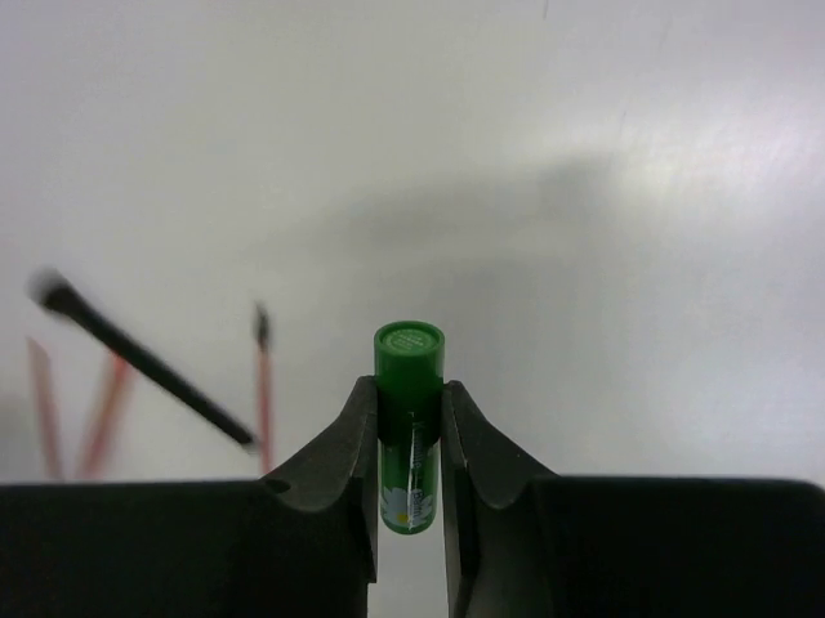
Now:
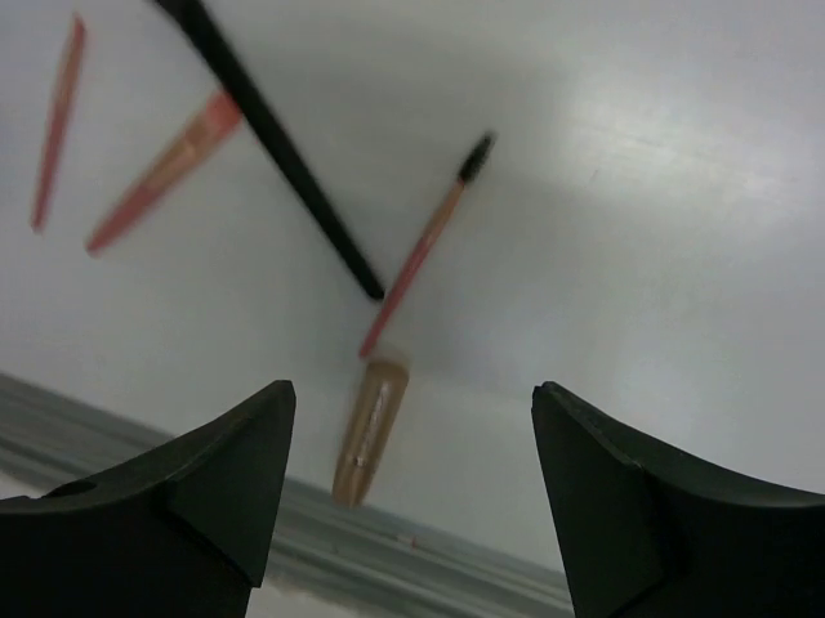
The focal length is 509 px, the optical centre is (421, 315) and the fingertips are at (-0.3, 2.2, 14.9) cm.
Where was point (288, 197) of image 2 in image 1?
[176, 402]
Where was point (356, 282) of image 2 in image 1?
[230, 438]
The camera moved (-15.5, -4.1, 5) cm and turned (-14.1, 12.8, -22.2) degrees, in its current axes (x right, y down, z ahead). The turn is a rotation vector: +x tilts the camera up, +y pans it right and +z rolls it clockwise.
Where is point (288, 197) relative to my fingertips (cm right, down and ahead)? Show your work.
In image 1: (176, 402)
Lens distortion: small
Without the rotation = (176, 402) rotated by (14.1, -12.8, 22.2) degrees = (22, 142)
Shift in x = 22 - 288 = -266 px
Pixels from centre = 22 - 421 = -399 px
Depth = (focal length * move right - pixels from centre * move ahead) / shift = (509 * (-15.5) - (-399) * 5) / (-266) = (-7889.5 - (-1995)) / (-266) = -5894.5 / (-266) = 22.2 cm
Right of the camera = (x - centre x) * depth / focal length = (288 - 421) * 22.2 / 509 = -5.8 cm
Down from the camera = (y - centre y) * depth / focal length = (197 - 315) * 22.2 / 509 = -5.1 cm
Offset = (right, down, depth) - fingertips = (-5.8, -5.1, 22.2) - (-0.3, 2.2, 14.9) = (-5.5, -7.3, 7.3) cm
Between the fingers? no
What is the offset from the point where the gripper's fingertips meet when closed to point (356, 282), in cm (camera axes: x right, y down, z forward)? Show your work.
In image 1: (230, 438)
Lens distortion: small
Without the rotation = (230, 438) rotated by (14.1, -12.8, 22.2) degrees = (79, 207)
Shift in x = 79 - 356 = -277 px
Pixels from centre = 79 - 421 = -342 px
Depth = (focal length * move right - pixels from centre * move ahead) / shift = (509 * (-15.5) - (-342) * 5) / (-277) = (-7889.5 - (-1710)) / (-277) = -6179.5 / (-277) = 22.3 cm
Right of the camera = (x - centre x) * depth / focal length = (356 - 421) * 22.3 / 509 = -2.8 cm
Down from the camera = (y - centre y) * depth / focal length = (282 - 315) * 22.3 / 509 = -1.4 cm
Offset = (right, down, depth) - fingertips = (-2.8, -1.4, 22.3) - (-0.3, 2.2, 14.9) = (-2.5, -3.6, 7.4) cm
Between the fingers? no
